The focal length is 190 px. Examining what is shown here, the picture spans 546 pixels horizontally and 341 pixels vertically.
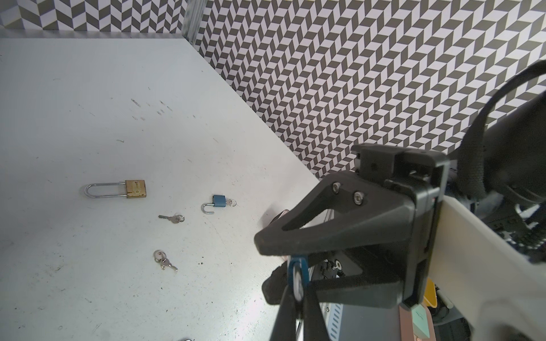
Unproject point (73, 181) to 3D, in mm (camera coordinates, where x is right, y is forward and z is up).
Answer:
(-333, 287, 9)

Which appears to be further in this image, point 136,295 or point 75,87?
point 75,87

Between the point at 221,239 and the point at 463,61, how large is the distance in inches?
27.43

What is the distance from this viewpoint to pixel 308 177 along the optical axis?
68.3 cm

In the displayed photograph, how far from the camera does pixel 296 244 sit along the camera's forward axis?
0.098 meters

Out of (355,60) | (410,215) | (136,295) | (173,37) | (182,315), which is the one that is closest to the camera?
(410,215)

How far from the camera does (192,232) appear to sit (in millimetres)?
358

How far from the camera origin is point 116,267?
0.273 metres

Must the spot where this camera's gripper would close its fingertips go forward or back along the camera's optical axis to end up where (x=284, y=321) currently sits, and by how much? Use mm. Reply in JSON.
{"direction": "back", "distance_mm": 27}

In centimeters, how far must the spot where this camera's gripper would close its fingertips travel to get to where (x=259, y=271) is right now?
34.1

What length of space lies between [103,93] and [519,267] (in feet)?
1.919

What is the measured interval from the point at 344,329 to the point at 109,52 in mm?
803

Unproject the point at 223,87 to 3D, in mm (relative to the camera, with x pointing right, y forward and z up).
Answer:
(-229, 614, 303)

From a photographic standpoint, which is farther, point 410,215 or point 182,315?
point 182,315

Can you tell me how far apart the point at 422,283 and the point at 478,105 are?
624mm

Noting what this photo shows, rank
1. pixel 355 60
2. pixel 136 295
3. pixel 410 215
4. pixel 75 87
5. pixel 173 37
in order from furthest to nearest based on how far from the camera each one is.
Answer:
pixel 173 37
pixel 355 60
pixel 75 87
pixel 136 295
pixel 410 215

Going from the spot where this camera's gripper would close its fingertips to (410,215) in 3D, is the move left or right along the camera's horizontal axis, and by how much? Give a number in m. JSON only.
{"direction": "right", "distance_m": 0.061}

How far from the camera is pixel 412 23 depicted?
0.468m

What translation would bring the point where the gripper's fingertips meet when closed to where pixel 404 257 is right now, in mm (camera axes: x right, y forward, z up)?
(66, 20, 12)

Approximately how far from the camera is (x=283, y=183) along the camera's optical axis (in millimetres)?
586

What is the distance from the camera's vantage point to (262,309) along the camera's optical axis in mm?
372

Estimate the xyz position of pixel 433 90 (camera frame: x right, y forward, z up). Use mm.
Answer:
(381, 525, 251)

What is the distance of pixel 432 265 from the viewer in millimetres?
118

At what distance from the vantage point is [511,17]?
0.414 meters

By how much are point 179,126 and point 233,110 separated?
0.194m

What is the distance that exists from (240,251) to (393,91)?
0.581 m

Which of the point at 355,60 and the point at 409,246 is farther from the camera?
the point at 355,60
